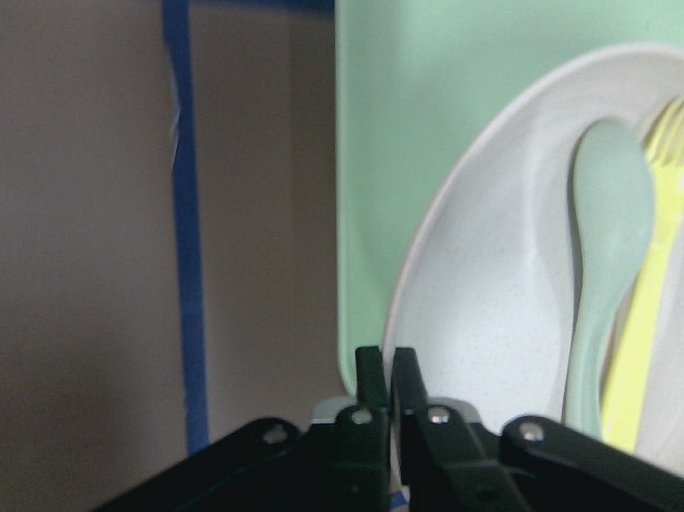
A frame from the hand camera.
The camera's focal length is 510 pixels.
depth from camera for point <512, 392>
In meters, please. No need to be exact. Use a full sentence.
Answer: Measured from the camera, point <512, 392> is 0.21 m away.
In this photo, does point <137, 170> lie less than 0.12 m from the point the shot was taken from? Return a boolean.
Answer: false
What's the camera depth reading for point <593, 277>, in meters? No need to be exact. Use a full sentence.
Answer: Point <593, 277> appears at a camera distance of 0.21 m.
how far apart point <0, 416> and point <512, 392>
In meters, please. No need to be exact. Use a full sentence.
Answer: Measured in 3D, the distance from point <0, 416> to point <512, 392> is 0.20 m.
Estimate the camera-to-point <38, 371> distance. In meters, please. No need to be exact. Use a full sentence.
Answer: From the lens, point <38, 371> is about 0.20 m away.
